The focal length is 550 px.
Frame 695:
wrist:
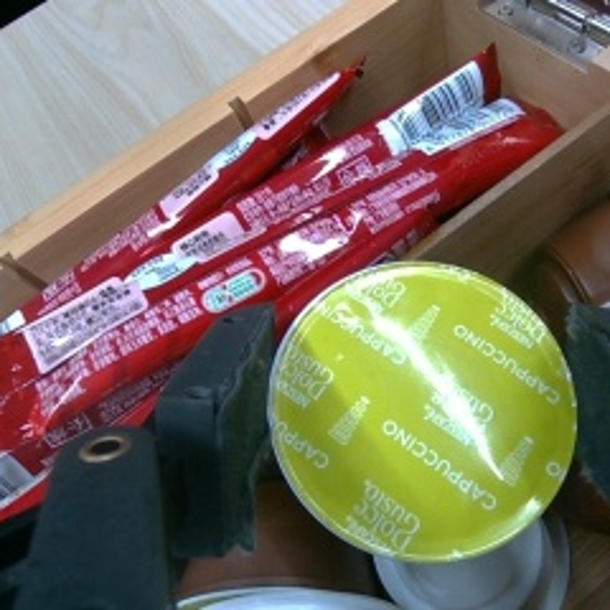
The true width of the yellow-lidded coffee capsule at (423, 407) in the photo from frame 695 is 45 millimeters.
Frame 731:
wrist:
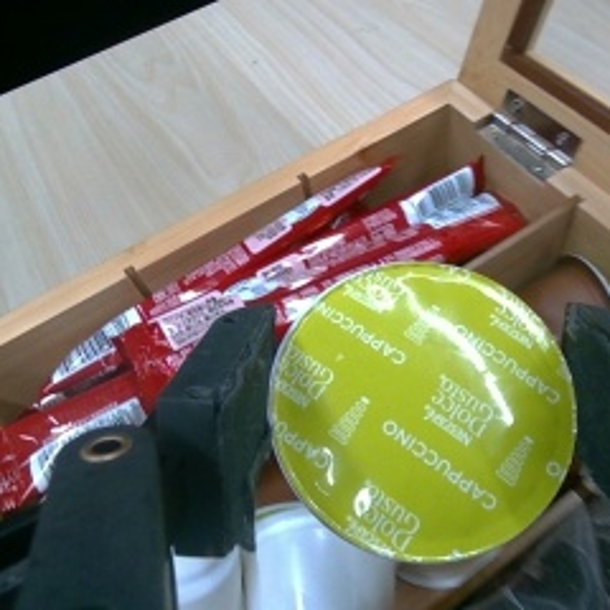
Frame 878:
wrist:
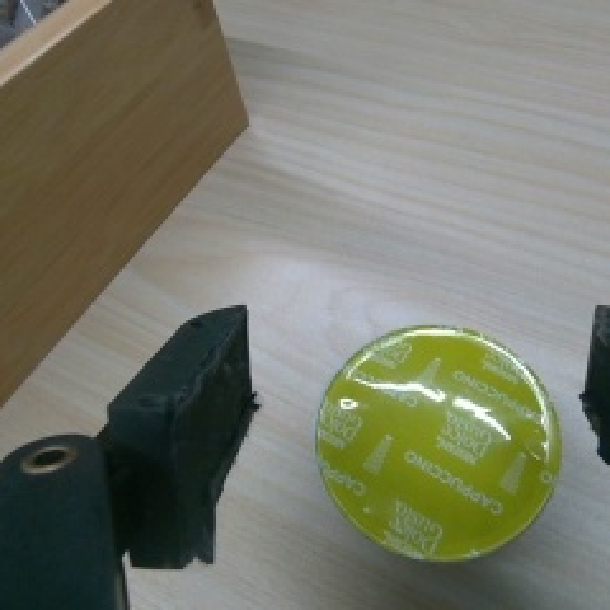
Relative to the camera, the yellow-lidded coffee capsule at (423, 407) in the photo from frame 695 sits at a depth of 80 millimeters.
